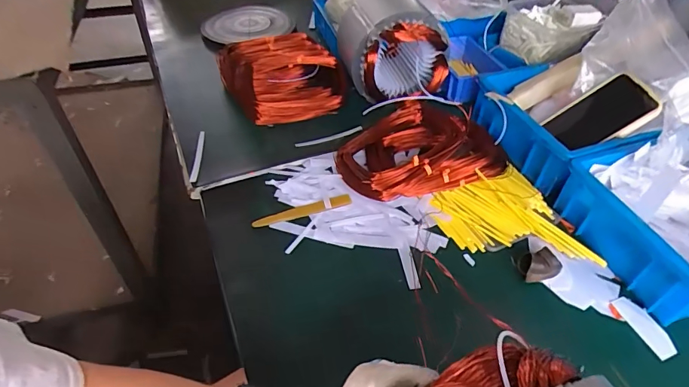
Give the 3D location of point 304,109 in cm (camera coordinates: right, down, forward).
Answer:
(-6.4, -13.3, 68.3)

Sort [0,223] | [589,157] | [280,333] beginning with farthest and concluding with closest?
[0,223] → [589,157] → [280,333]

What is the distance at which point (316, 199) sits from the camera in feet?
1.91

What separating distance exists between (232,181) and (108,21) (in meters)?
2.13

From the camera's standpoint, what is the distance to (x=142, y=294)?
1300 millimetres

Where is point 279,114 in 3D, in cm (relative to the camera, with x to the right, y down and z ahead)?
(-10.2, -12.4, 67.7)

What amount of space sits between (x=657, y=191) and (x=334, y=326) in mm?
369

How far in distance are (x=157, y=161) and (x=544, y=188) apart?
154.6 centimetres

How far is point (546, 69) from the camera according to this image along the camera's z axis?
27.62 inches

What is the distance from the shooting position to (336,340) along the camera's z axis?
47.0cm

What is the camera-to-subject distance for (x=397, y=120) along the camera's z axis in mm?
638

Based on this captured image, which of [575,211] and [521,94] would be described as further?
[521,94]

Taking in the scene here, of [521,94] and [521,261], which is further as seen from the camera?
[521,94]

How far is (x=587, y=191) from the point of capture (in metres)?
0.52

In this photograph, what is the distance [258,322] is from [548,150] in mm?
419

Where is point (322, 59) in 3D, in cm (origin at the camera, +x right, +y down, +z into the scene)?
(-3.6, -22.1, 71.0)

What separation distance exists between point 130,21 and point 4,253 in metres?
1.30

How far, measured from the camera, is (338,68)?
2.387 feet

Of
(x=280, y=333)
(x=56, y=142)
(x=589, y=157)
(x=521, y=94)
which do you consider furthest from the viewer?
(x=56, y=142)

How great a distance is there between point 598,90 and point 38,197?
1606 mm

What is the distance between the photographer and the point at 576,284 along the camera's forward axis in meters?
0.50

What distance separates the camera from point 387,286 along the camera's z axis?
1.625ft

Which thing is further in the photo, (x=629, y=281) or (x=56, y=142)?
(x=56, y=142)
